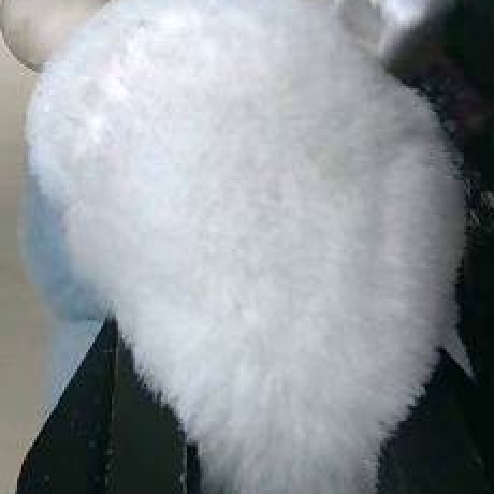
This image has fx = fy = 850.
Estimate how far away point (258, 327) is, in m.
0.064
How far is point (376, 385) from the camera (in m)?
0.064
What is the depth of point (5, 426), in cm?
14.6
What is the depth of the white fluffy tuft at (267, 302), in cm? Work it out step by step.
Real size ≈ 2.9 cm
Edge pixels: (139, 365), (462, 208)
Size in pixels = √((462 − 139)² + (365 − 208)²) = 359 px
Distance from the camera = focal length × real size / size in pixels = 850 × 2.9 / 359 = 6.9 cm
